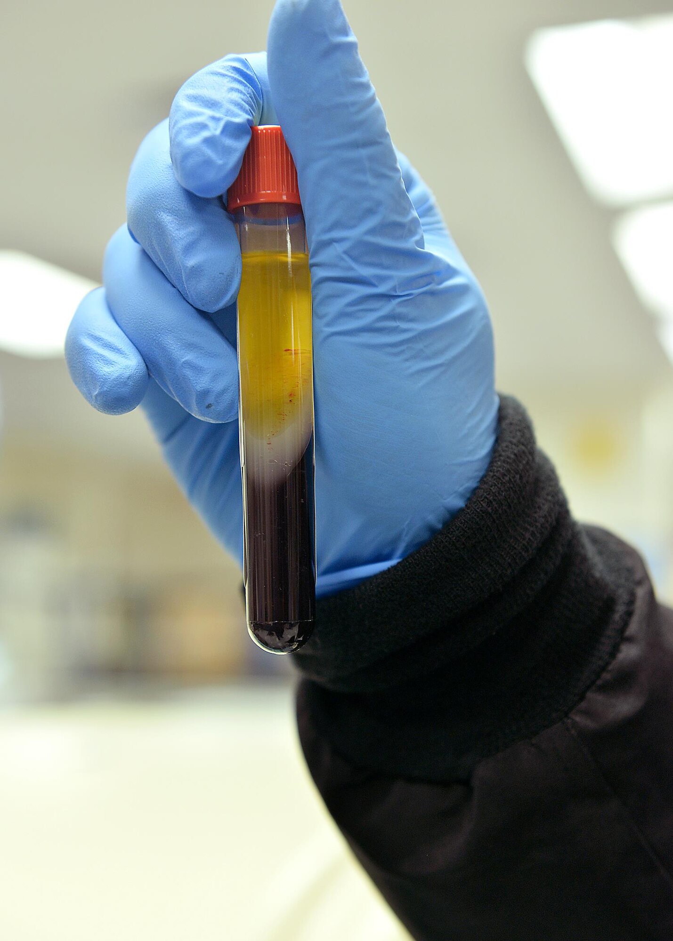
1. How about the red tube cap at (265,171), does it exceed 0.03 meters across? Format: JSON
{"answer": false}
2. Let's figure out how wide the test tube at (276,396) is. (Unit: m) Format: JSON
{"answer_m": 0.014}
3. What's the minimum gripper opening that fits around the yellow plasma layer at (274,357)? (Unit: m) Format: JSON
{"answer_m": 0.015}
